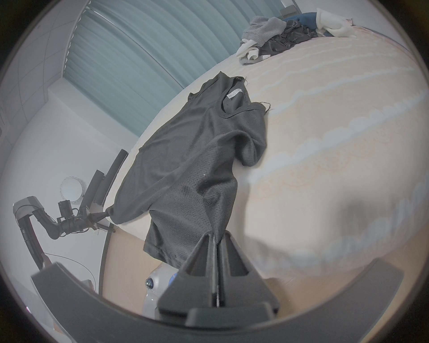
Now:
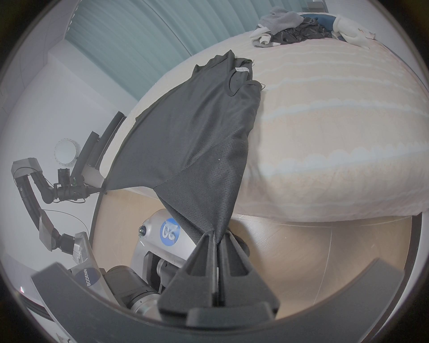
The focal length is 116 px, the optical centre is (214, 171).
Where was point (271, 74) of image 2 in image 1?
[274, 90]
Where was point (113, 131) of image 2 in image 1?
[117, 169]
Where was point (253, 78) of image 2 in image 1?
[252, 100]
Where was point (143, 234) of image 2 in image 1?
[151, 287]
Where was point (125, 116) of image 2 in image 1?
[128, 153]
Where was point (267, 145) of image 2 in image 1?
[305, 217]
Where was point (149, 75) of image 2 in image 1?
[147, 111]
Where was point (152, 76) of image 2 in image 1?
[150, 112]
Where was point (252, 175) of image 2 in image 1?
[282, 266]
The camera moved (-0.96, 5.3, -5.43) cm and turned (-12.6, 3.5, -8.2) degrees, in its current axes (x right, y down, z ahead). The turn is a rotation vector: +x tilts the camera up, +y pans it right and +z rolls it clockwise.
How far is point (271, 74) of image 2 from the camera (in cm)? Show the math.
Same point in image 1: (274, 90)
Lens distortion: too large to triangulate
Estimated depth ≈ 17.4 cm
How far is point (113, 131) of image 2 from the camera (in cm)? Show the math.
Same point in image 1: (117, 169)
Lens distortion: too large to triangulate
Estimated depth ≈ 171.0 cm
